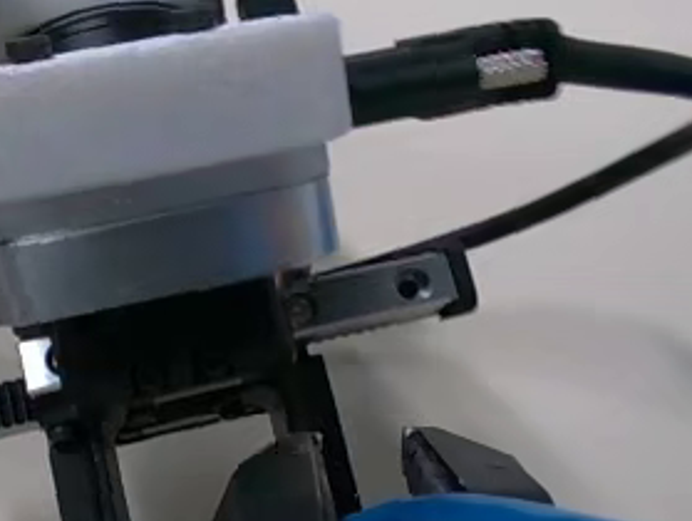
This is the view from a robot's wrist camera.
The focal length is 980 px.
Estimate how far the point at (442, 301) lies from the point at (65, 480) in the physical scene. Round it.
7 cm

Tell me the distance between the camera and the point at (410, 390). Round it.
23 cm

Pick the nearer of the point at (442, 301) and the point at (137, 45).
the point at (137, 45)

The point at (375, 271) and the point at (102, 117): distance? Round it.
7 cm

How far are the point at (137, 45) and the point at (427, 370) from each other? Round it.
15 cm

What's the camera's distance to the point at (375, 271)? Round it.
17 cm

distance from camera to the point at (102, 117)? Round it.
11 cm

For the point at (65, 480) and the point at (427, 370), which is farther from the camera?
the point at (427, 370)

